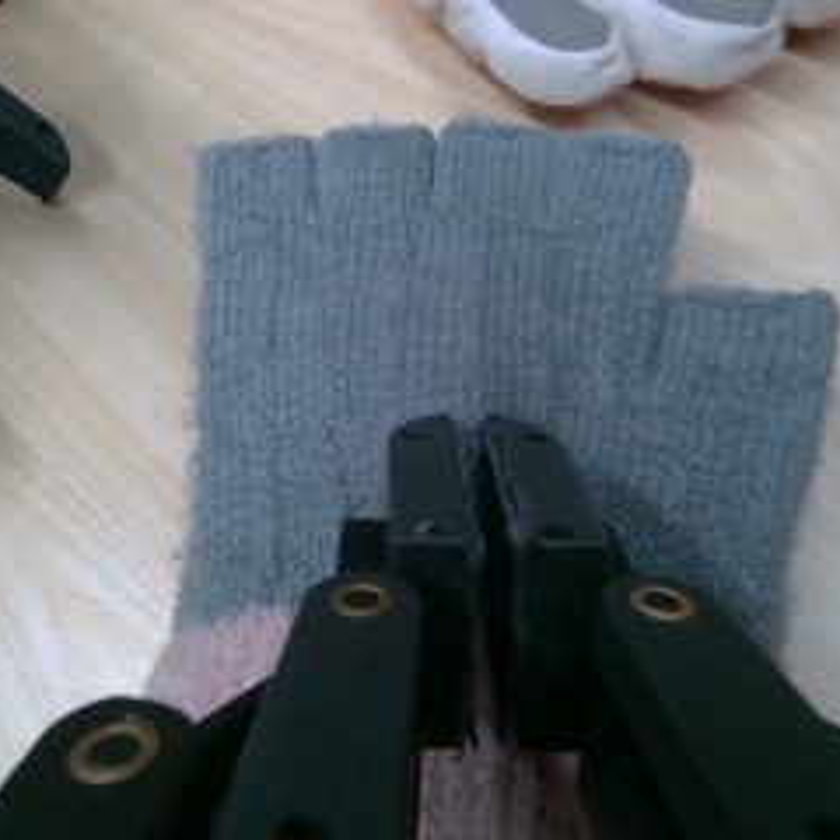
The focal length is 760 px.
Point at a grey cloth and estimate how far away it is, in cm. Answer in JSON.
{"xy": [439, 267], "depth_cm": 13.5}
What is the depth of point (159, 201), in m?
0.210
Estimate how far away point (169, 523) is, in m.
0.167
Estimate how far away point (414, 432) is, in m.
0.098
